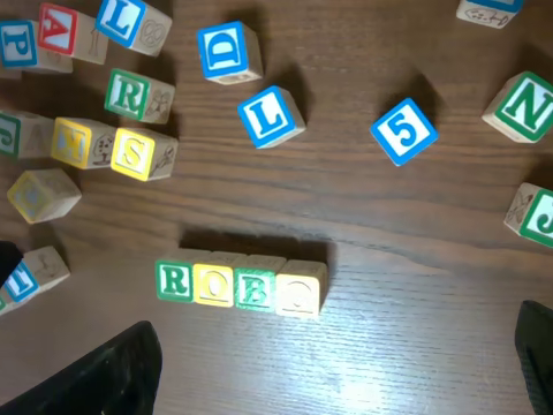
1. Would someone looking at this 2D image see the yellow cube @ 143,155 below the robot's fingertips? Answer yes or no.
No.
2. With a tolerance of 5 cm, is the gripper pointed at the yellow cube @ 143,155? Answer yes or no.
no
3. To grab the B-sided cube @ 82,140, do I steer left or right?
Left, I think.
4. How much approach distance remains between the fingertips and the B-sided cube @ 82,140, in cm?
Looks like 18.5 cm.
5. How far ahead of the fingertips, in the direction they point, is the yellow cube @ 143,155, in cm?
Estimated 17.4 cm.
